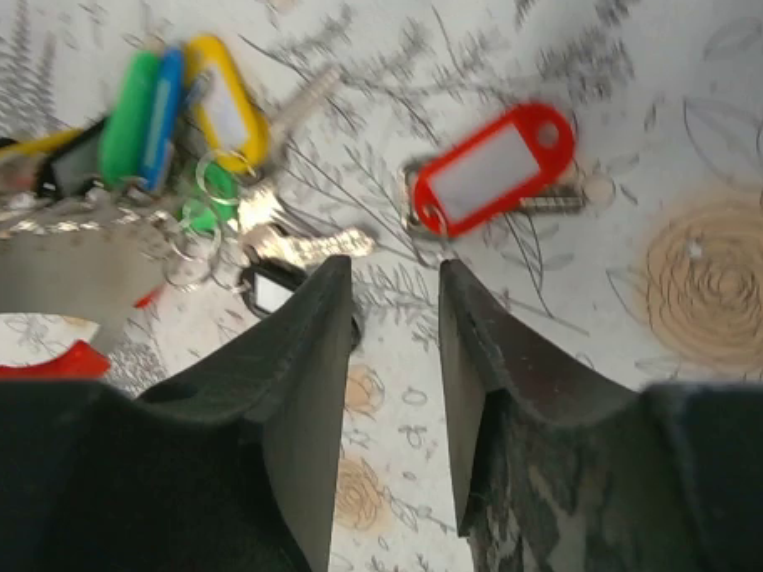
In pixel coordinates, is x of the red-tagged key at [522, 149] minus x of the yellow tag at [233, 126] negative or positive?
Positive.
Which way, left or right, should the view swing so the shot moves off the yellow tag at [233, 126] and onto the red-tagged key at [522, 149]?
Right.
